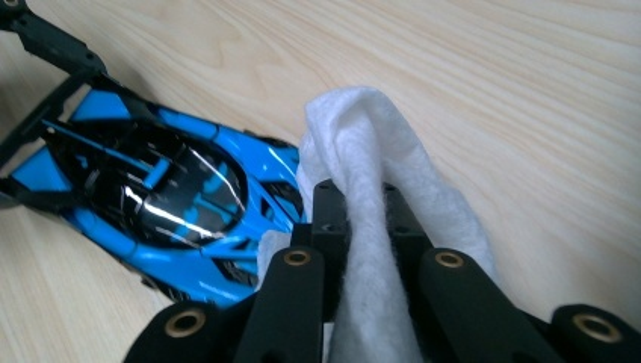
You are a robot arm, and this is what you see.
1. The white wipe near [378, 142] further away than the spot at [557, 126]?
Nope.
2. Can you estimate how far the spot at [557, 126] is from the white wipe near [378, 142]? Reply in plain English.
The direct distance between the white wipe near [378, 142] and the spot at [557, 126] works out to 8.4 centimetres.
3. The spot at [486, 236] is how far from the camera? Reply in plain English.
From where the picture was taken, the spot at [486, 236] is about 10.6 centimetres away.
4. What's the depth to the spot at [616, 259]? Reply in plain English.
The distance between the lens and the spot at [616, 259] is 10.3 centimetres.
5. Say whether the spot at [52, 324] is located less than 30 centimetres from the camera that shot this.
Yep.
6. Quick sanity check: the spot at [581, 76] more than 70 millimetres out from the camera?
Yep.
